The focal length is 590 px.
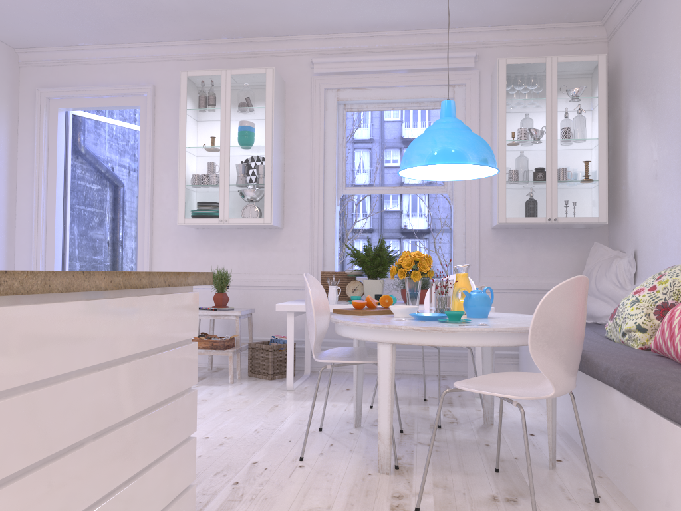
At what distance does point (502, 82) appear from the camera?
4.62 metres

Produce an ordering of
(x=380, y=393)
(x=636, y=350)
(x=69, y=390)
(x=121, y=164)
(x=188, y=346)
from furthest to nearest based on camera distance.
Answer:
(x=121, y=164) > (x=636, y=350) > (x=380, y=393) > (x=188, y=346) > (x=69, y=390)

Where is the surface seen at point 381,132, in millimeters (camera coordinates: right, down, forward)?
(367, -1100, 5288)

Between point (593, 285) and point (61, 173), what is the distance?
487 cm

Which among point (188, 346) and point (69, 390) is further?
point (188, 346)

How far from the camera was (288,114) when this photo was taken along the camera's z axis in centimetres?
526

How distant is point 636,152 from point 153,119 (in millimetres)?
4048

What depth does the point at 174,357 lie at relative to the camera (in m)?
1.76

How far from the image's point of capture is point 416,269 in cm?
309

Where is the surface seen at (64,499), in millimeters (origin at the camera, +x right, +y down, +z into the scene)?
(-571, 505, 1221)

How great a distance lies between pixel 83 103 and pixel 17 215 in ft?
4.05

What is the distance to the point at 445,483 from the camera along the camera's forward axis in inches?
93.7

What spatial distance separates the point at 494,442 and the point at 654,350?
0.88 m

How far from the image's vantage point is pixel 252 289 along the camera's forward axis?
5.25m

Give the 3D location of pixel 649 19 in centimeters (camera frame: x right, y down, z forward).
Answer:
(210, -160, 401)

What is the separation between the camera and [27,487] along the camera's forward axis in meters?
1.11

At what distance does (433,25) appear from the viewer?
195 inches

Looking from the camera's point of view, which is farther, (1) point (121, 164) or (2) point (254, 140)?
(1) point (121, 164)

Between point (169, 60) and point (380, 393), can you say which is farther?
point (169, 60)

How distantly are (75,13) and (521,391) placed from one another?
15.1 feet

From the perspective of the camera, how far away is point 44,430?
1.15 metres

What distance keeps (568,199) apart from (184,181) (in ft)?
10.2

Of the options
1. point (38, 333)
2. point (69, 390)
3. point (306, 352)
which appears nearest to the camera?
point (38, 333)
